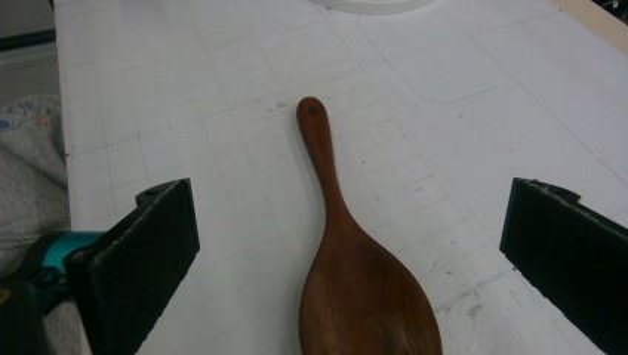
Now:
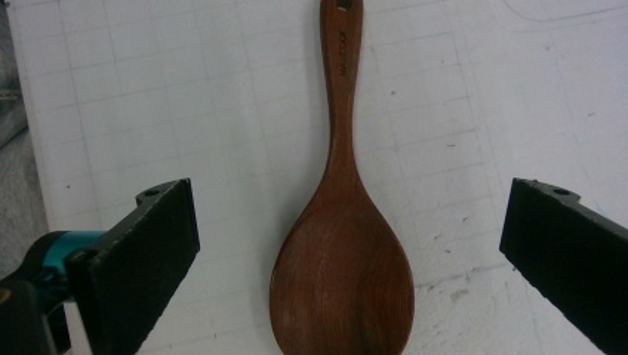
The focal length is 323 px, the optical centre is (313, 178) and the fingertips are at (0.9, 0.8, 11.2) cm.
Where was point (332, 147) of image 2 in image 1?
[327, 203]
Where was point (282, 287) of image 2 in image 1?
[310, 330]
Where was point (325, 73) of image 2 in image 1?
[309, 154]
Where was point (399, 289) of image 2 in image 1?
[417, 308]
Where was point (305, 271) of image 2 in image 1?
[328, 309]
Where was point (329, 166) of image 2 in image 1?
[328, 215]
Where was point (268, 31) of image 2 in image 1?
[262, 139]
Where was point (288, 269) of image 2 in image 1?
[312, 312]
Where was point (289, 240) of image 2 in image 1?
[307, 285]
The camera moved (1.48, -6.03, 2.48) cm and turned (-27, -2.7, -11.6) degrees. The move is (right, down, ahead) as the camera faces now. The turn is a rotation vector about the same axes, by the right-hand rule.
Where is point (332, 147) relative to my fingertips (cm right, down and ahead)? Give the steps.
In image 1: (327, 203)
Lens distortion: small
Corrected for the turn = (327, 203) rotated by (27, 2.7, 11.6) degrees = (355, 49)
Disparity in y = 49 - 147 = -98 px
Pixels from centre = 49 - 178 = -129 px
Depth = (focal length * move down - pixels from centre * move ahead) / disparity = (323 * (-6.03) - (-129) * 2.48) / (-98) = (-1947.69 - (-319.92)) / (-98) = -1627.77 / (-98) = 16.6 cm
Right of the camera = (x - centre x) * depth / focal length = (332 - 313) * 16.6 / 323 = 1.0 cm
Down from the camera = (y - centre y) * depth / focal length = (147 - 178) * 16.6 / 323 = -1.6 cm
From the fingertips = (right, down, depth) - fingertips = (1.0, -1.6, 16.6) - (0.9, 0.8, 11.2) = (0.1, -2.4, 5.4) cm
Would the fingertips close on that exact spot? no
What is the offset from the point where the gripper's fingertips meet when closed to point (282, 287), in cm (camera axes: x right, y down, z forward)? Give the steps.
In image 1: (310, 330)
Lens distortion: small
Corrected for the turn = (310, 330) rotated by (27, 2.7, 11.6) degrees = (312, 167)
Disparity in y = 167 - 287 = -120 px
Pixels from centre = 167 - 178 = -11 px
Depth = (focal length * move down - pixels from centre * move ahead) / disparity = (323 * (-6.03) - (-11) * 2.48) / (-120) = (-1947.69 - (-27.28)) / (-120) = -1920.41 / (-120) = 16.0 cm
Right of the camera = (x - centre x) * depth / focal length = (282 - 313) * 16.0 / 323 = -1.5 cm
Down from the camera = (y - centre y) * depth / focal length = (287 - 178) * 16.0 / 323 = 5.4 cm
From the fingertips = (right, down, depth) - fingertips = (-1.5, 5.4, 16.0) - (0.9, 0.8, 11.2) = (-2.4, 4.6, 4.8) cm
Would the fingertips close on that exact spot? no
